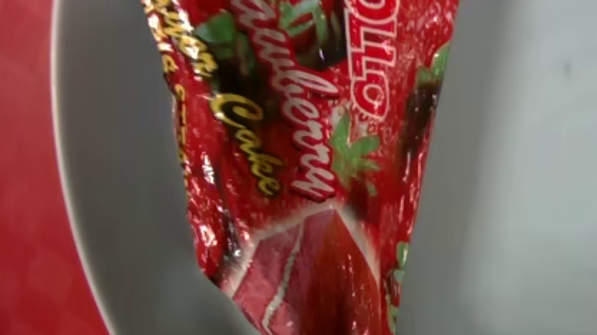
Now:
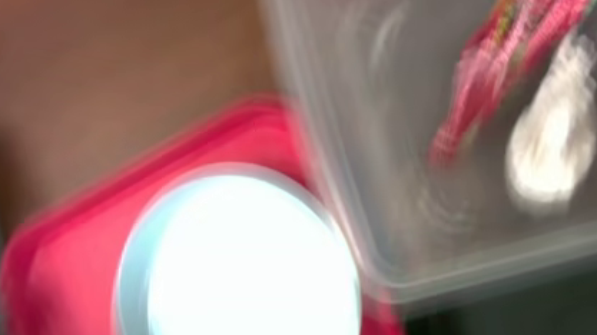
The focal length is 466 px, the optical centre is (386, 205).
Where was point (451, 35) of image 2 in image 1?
out of view
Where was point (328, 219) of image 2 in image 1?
out of view
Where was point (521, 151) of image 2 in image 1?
out of view
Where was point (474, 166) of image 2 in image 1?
out of view
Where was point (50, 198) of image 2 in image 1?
out of view
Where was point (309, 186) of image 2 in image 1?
out of view
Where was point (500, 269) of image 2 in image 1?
out of view
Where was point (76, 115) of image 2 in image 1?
out of view
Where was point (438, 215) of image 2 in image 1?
out of view
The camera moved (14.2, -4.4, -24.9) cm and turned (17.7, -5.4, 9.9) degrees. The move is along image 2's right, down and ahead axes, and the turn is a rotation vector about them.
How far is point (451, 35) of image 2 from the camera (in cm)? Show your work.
Same point in image 1: out of view, so can't triangulate
Depth: about 29.1 cm
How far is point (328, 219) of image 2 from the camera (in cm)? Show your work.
Same point in image 1: out of view, so can't triangulate
Depth: about 29.5 cm
